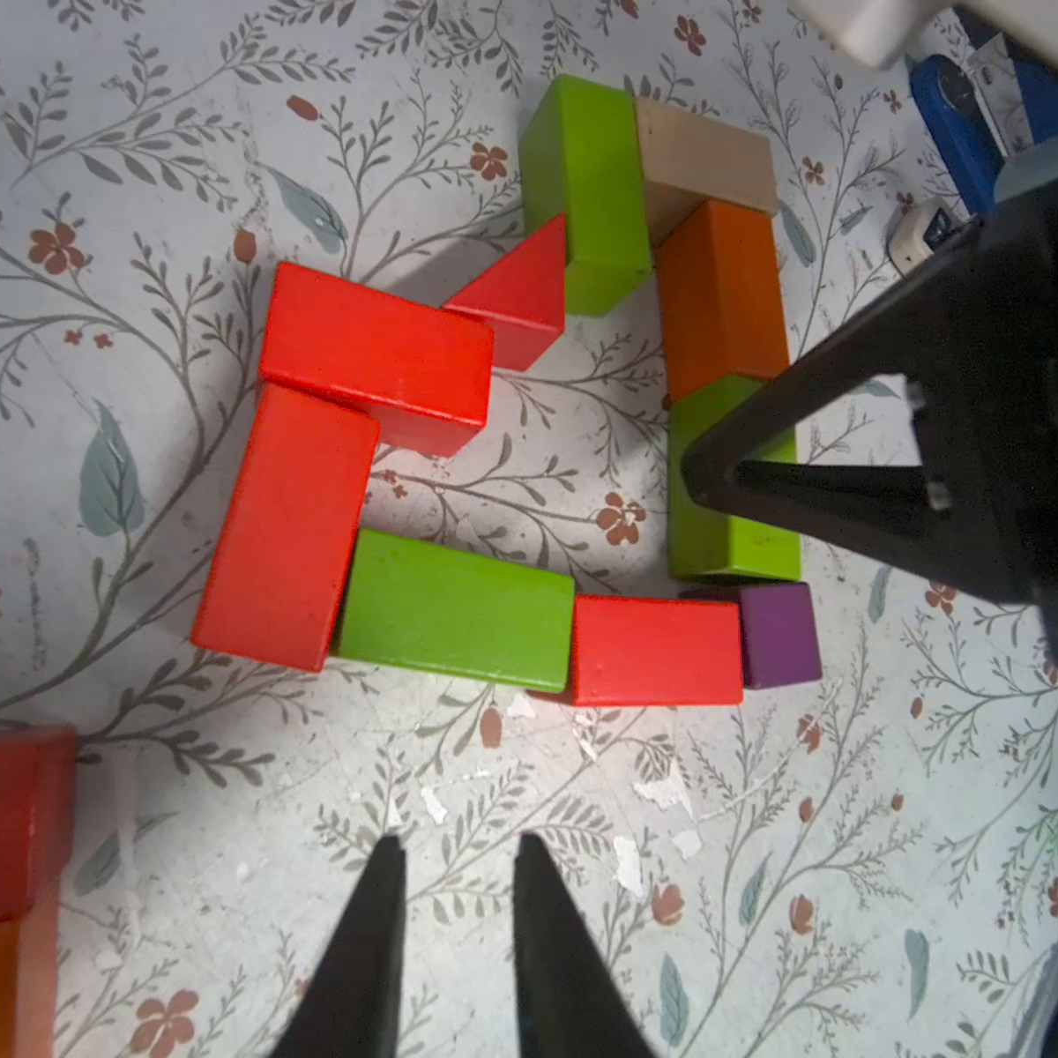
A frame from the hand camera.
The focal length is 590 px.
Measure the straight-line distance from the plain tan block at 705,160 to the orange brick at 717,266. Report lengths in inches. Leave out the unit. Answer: 1.5
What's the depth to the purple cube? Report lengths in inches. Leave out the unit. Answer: 7.3
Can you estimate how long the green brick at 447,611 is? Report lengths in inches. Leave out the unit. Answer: 2.4
